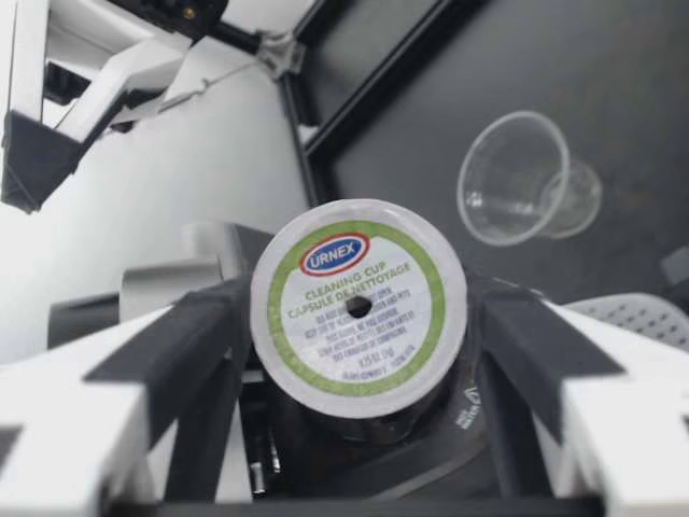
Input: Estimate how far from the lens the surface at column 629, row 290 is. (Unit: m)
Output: 0.457m
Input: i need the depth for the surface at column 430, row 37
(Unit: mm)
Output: 635mm
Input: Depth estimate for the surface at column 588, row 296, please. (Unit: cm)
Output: 48.1cm
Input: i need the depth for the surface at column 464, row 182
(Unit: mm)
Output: 492mm
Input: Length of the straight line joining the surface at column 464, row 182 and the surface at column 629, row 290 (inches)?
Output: 5.3in
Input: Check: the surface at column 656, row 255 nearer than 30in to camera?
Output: Yes
